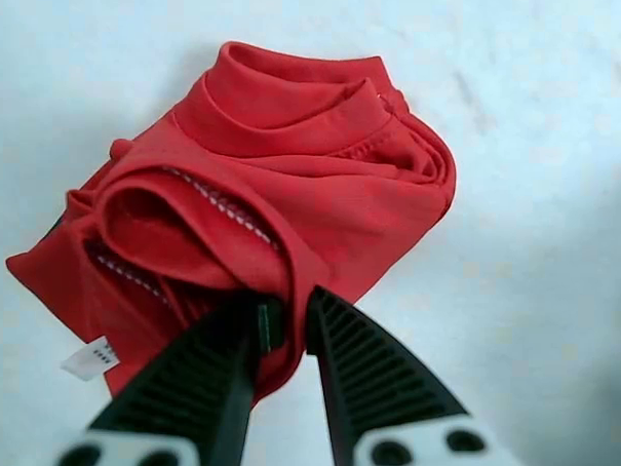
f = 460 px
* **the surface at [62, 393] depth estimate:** 24 centimetres
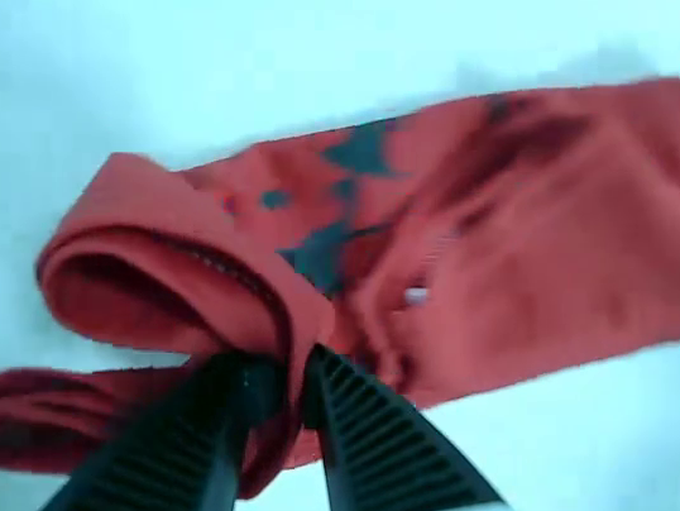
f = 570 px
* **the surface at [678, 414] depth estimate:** 25 centimetres
